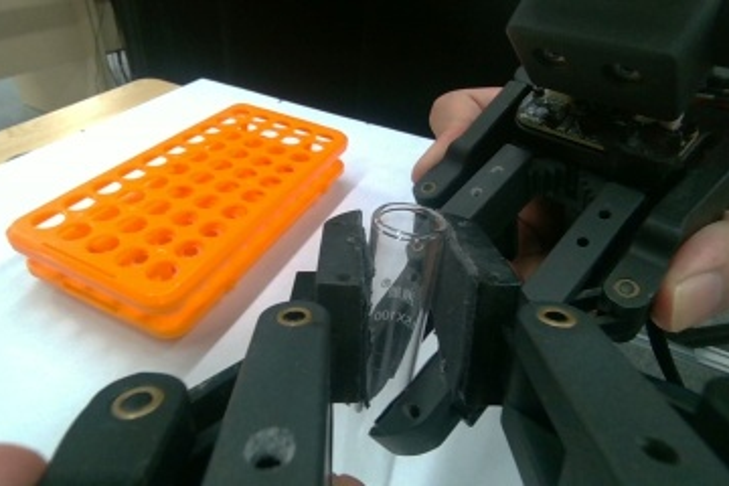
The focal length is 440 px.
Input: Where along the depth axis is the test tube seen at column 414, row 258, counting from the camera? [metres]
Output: approximately 0.088 metres
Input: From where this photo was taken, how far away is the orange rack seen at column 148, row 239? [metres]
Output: approximately 0.268 metres
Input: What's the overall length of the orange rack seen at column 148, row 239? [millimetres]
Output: approximately 237 millimetres
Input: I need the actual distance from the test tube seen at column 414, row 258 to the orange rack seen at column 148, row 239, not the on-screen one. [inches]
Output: approximately 8.9 inches
